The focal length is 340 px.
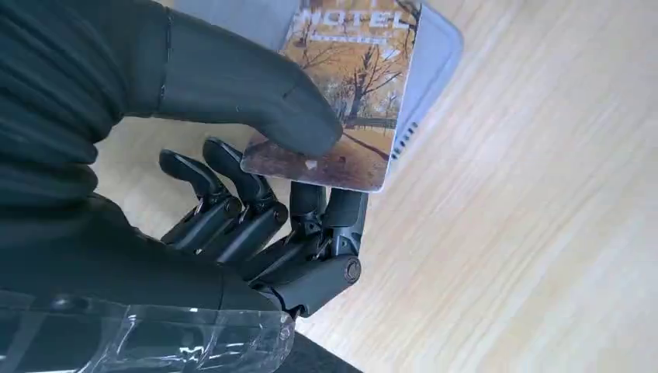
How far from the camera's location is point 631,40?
7.89 inches

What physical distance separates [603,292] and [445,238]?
0.402ft

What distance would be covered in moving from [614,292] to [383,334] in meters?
0.161

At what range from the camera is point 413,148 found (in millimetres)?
190

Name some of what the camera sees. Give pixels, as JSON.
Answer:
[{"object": "card", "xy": [348, 93]}]

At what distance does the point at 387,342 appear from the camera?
0.204m

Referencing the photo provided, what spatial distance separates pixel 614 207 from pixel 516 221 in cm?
7.0

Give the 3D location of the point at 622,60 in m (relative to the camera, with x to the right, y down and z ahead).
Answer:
(0.177, -0.078, 0.201)

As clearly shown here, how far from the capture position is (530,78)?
196mm

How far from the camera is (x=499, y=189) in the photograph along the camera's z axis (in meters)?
0.202

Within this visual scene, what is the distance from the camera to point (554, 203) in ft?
0.685

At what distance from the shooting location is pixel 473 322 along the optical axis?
212 millimetres

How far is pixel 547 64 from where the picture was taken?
19.6 cm

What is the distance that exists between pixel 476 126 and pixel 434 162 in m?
0.033

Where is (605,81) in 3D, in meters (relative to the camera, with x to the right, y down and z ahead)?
(0.168, -0.065, 0.202)
